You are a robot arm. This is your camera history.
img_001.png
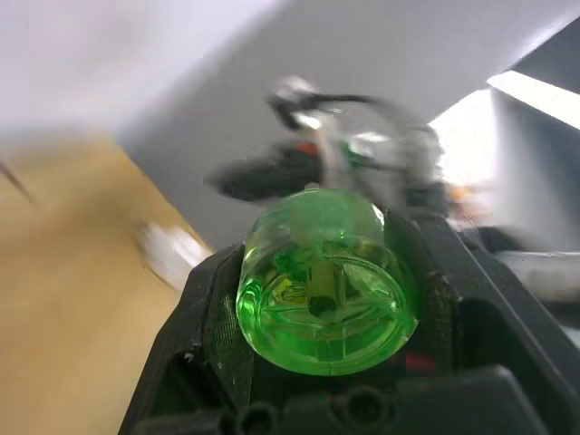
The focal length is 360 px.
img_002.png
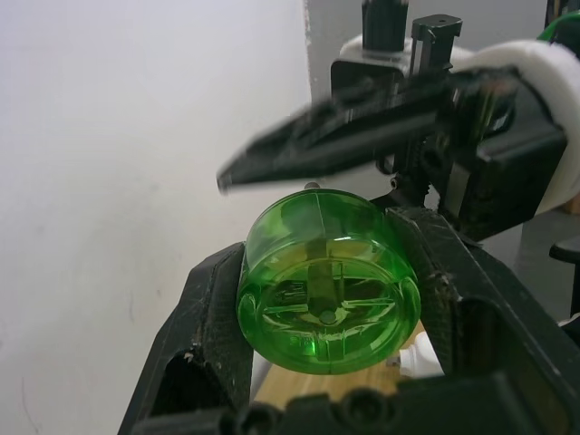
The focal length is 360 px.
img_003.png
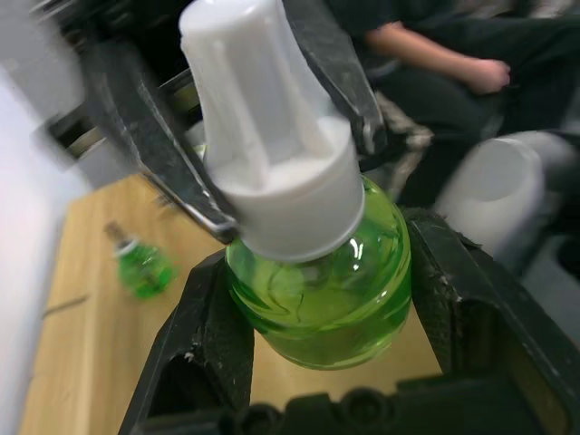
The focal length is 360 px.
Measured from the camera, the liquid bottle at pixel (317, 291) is 2.7 in away.
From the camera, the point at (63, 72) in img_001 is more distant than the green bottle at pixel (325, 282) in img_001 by 11.2 in.
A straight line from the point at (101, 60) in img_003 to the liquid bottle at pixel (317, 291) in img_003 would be 2.9 in long.
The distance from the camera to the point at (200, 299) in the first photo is 3.0 in.
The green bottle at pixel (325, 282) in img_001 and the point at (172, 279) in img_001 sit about 17.4 in from each other.
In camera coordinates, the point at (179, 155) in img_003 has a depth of 2.6 in.
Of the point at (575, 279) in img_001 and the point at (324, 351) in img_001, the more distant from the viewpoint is the point at (575, 279) in img_001.
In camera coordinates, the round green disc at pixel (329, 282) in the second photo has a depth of 3.3 in.
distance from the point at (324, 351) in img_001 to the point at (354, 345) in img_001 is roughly 0.3 in
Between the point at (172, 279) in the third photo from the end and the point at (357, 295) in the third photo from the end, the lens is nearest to the point at (357, 295) in the third photo from the end.
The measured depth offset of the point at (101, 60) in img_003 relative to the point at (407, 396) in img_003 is 1.1 in.
